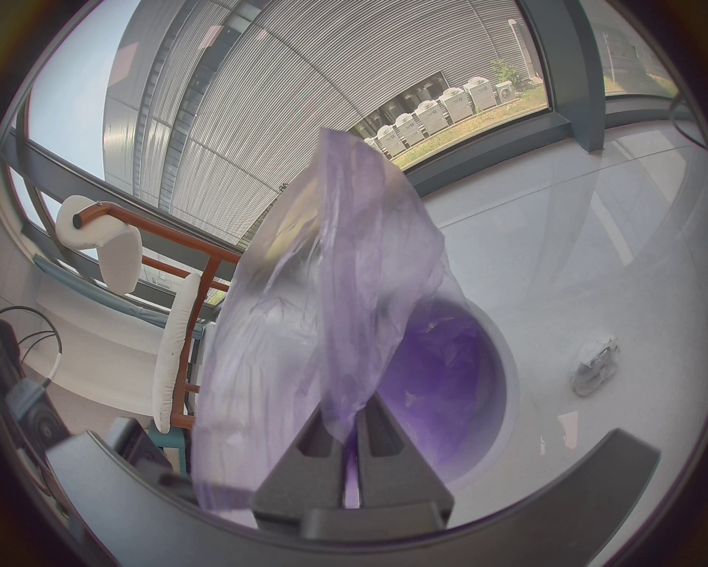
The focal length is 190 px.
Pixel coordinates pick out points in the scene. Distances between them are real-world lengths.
Operator: Next, the distance between the point at 501,138 and the point at 492,262.
Robot: Looks like 358 millimetres.
Operator: Is the point at 492,262 less than 200 millimetres from the camera? (Y/N)
Robot: N.
Operator: Which one is more distant from the lens: the point at 196,234 or the point at 299,139?
Robot: That's the point at 196,234.
Operator: For this image, determine the depth of the point at 501,138.
Robot: I'd say 350 millimetres.
Operator: Distance, the point at 215,213 to the point at 299,139?
Robot: Roughly 526 millimetres in a straight line.
Operator: Ranking the point at 215,213 and the point at 246,150 by distance from the camera, which comes out farther?
Robot: I think the point at 215,213.
Operator: Find the distance between the point at 455,210 and the camera.
Robot: 447 millimetres, roughly.
